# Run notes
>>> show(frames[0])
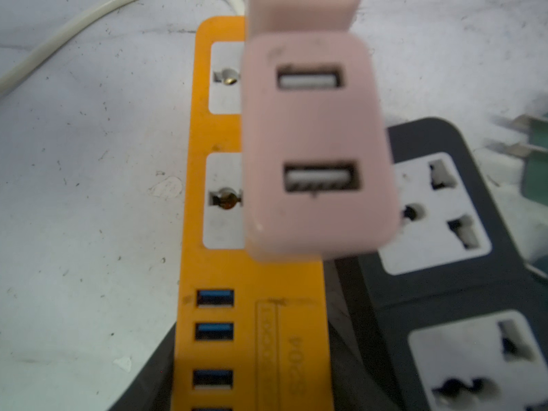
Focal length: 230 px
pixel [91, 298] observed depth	10.9 cm
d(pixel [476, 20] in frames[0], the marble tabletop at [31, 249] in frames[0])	27.2 cm
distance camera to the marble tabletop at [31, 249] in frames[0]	11.4 cm
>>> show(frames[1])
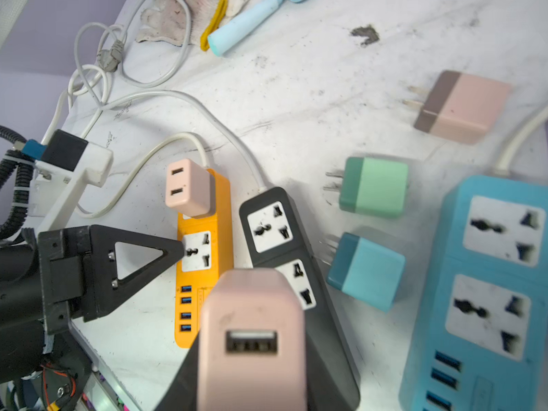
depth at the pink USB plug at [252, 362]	5.5 cm
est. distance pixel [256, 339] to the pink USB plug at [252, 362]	0.4 cm
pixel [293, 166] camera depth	24.5 cm
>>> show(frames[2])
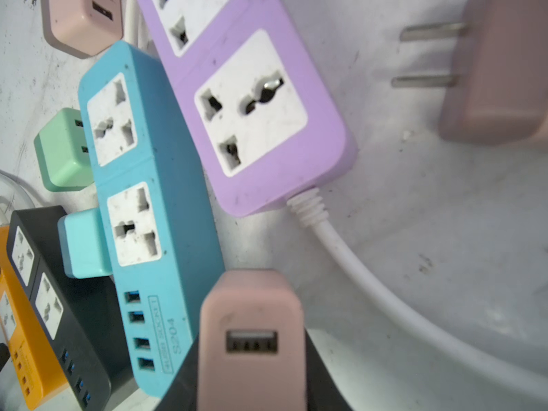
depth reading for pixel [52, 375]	17.5 cm
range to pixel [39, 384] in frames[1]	27.0 cm
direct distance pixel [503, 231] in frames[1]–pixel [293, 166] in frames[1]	15.7 cm
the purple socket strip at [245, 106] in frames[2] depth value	7.9 cm
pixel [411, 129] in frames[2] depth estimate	8.6 cm
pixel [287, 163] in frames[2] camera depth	7.2 cm
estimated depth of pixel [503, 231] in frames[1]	15.8 cm
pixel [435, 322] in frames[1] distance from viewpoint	15.7 cm
